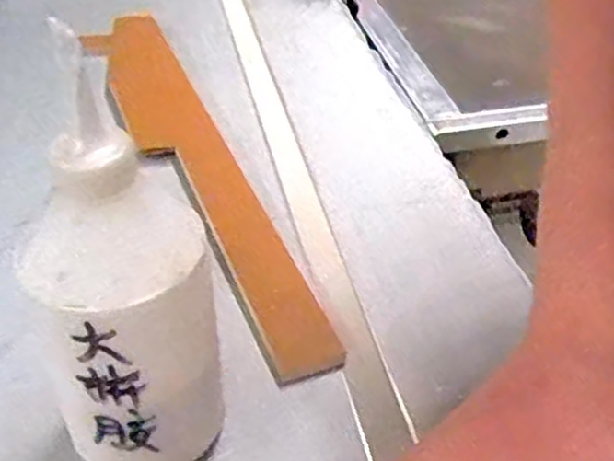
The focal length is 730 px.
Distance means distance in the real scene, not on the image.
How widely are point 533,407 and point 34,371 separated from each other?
0.884 ft

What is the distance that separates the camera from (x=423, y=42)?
0.707 m

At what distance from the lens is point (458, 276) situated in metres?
0.423

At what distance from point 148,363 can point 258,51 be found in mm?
423

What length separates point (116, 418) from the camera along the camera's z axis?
28.6 cm

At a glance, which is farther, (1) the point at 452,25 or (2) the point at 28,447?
(1) the point at 452,25

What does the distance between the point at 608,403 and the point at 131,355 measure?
0.162m

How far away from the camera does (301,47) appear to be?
64.6 cm

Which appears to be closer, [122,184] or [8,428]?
[122,184]

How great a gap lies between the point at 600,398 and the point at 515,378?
0.82 inches

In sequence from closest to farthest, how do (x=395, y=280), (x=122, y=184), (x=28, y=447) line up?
(x=122, y=184) → (x=28, y=447) → (x=395, y=280)

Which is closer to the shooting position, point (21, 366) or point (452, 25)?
point (21, 366)

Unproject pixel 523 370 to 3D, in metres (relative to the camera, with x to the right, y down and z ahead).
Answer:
(0.056, 0.036, 0.190)

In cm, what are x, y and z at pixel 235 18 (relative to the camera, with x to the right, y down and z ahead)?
(-6.9, -20.4, 69.6)

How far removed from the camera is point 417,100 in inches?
22.42

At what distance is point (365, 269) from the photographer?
0.431m

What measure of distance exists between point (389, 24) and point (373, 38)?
0.106 ft

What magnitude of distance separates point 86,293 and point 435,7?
589mm

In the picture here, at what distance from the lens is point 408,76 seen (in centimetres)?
60.4

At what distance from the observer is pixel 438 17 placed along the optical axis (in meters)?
0.727

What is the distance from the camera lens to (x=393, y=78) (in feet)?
1.977

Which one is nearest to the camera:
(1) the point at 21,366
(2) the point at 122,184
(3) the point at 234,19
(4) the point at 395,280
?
(2) the point at 122,184

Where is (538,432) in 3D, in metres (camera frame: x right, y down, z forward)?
(0.055, 0.048, 0.175)
